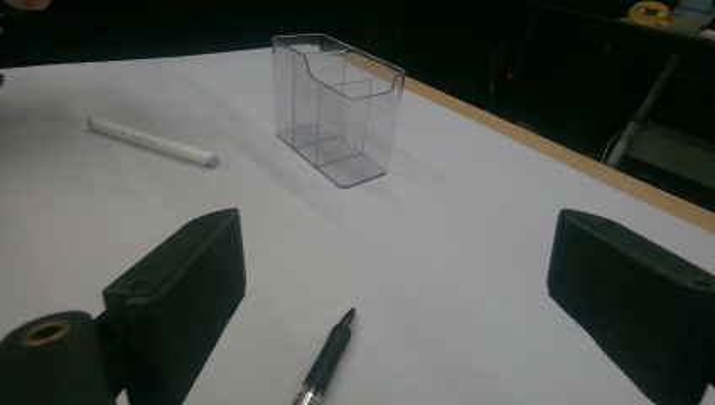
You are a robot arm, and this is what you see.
How far away from the viewer does the spot at pixel <76, 24> sit, in centimeters?

74.4

What is the distance between the camera and the spot at pixel <521, 247>, in centimeters?

30.0

What's the depth of the spot at pixel <290, 270> in this frame, in centimeters?

25.1

What distance separates the spot at pixel <407, 110> from the camera, in centimeters?

50.5

How far would I have to move to get from the spot at pixel <76, 24> to the spot at pixel <290, 270> in a straight line, in centimeters?

83.2

